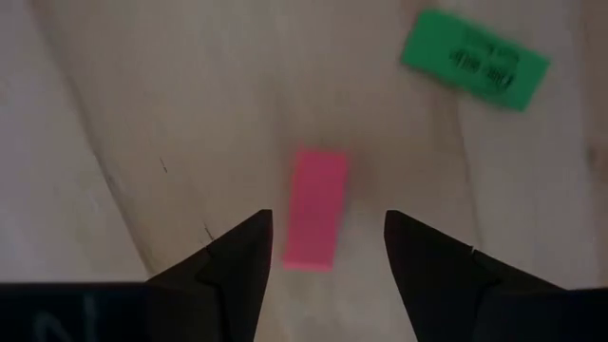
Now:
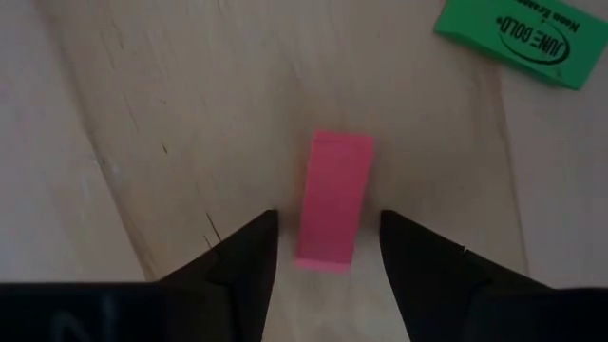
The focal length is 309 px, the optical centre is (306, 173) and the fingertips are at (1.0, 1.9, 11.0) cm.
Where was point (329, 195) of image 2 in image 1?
[312, 201]
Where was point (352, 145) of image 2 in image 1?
[331, 160]
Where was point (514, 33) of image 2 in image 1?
[466, 65]
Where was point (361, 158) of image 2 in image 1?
[339, 170]
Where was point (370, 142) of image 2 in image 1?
[346, 157]
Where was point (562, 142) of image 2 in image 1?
[513, 153]
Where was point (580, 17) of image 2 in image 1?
[520, 51]
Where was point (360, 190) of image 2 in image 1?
[339, 196]
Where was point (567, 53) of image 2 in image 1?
[511, 81]
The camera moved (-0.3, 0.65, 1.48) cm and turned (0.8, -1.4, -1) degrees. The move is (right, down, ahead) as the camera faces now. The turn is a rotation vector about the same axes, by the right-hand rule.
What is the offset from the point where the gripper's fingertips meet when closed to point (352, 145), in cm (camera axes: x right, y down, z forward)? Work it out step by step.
In image 1: (331, 160)
Lens distortion: small
Without the rotation = (331, 160) rotated by (-0.8, 1.4, 1) degrees = (339, 165)
Parallax in y = 165 - 145 = 20 px
Pixels from centre = 165 - 173 = -8 px
Depth = (focal length × move down - pixels from centre × move ahead) / parallax = (309 × 0.65 - (-8) × 1.48) / 20 = (200.85 - (-11.84)) / 20 = 212.69 / 20 = 10.6 cm
Right of the camera = (x - centre x) × depth / focal length = (352 - 306) × 10.6 / 309 = 1.6 cm
Down from the camera = (y - centre y) × depth / focal length = (145 - 173) × 10.6 / 309 = -1.0 cm
From the fingertips = (right, down, depth) - fingertips = (1.6, -1.0, 10.6) - (1.0, 1.9, 11.0) = (0.6, -2.9, -0.4) cm
Between the fingers? no
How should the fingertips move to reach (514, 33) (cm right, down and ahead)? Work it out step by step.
In image 1: (466, 65)
Lens distortion: small
Without the rotation = (466, 65) rotated by (-0.8, 1.4, 1) degrees = (477, 71)
Parallax in y = 71 - 33 = 38 px
Pixels from centre = 71 - 173 = -102 px
Depth = (focal length × move down - pixels from centre × move ahead) / parallax = (309 × 0.65 - (-102) × 1.48) / 38 = (200.85 - (-150.96)) / 38 = 351.81 / 38 = 9.3 cm
Right of the camera = (x - centre x) × depth / focal length = (514 - 306) × 9.3 / 309 = 6.3 cm
Down from the camera = (y - centre y) × depth / focal length = (33 - 173) × 9.3 / 309 = -4.2 cm
From the fingertips = (right, down, depth) - fingertips = (6.3, -4.2, 9.3) - (1.0, 1.9, 11.0) = (5.3, -6.1, -1.7) cm
Between the fingers? no
